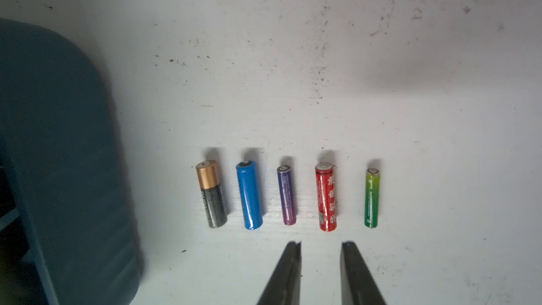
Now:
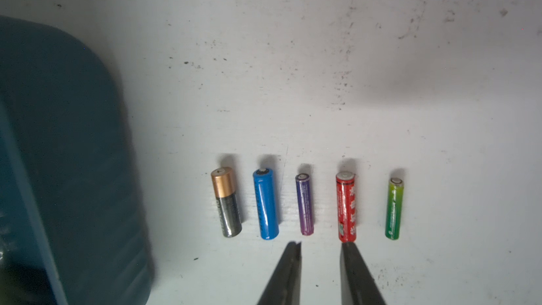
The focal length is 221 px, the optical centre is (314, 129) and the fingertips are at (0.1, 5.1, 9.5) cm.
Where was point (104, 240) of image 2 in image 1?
[91, 230]
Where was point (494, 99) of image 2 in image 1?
[463, 92]
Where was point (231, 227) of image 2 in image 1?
[216, 218]
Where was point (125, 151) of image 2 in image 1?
[113, 146]
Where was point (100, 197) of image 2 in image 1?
[88, 189]
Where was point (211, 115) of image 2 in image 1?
[196, 110]
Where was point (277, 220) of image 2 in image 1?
[260, 211]
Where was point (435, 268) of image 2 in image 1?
[414, 256]
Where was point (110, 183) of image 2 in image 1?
[98, 176]
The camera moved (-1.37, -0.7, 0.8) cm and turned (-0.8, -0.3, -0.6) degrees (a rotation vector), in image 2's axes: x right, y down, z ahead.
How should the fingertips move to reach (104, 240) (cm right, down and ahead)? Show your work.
Same point in image 1: (91, 230)
Lens distortion: small
Without the rotation = (91, 230) rotated by (0.8, 0.3, 0.6) degrees = (94, 223)
Disparity in y = 223 - 240 = -17 px
Pixels from centre = 223 - 129 = 94 px
Depth = (focal length · move down - pixels from centre · move ahead) / disparity = (221 · (-0.7) - 94 · 0.8) / (-17) = (-154.7 - 75.2) / (-17) = -229.9 / (-17) = 13.5 cm
Right of the camera ≈ -12.9 cm
Down from the camera ≈ 6.3 cm
From the fingertips = (right, down, depth) - fingertips = (-12.9, 6.3, 13.5) - (0.1, 5.1, 9.5) = (-13.0, 1.2, 4.0) cm
Is that point where the fingertips would close? no
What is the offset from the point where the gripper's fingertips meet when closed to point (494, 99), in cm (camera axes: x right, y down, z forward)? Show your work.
Same point in image 1: (463, 92)
Lens distortion: small
Without the rotation = (463, 92) rotated by (0.8, 0.3, 0.6) degrees = (465, 90)
Disparity in x = 465 - 494 = -29 px
Pixels from centre = 465 - 314 = 151 px
Depth = (focal length · move right - pixels from centre · move ahead) / disparity = (221 · (-1.37) - 151 · 0.8) / (-29) = (-302.77 - 120.8) / (-29) = -423.57 / (-29) = 14.6 cm
Right of the camera ≈ 11.9 cm
Down from the camera ≈ -1.8 cm
From the fingertips = (right, down, depth) - fingertips = (11.9, -1.8, 14.6) - (0.1, 5.1, 9.5) = (11.8, -6.9, 5.1) cm
Is that point where the fingertips would close? no
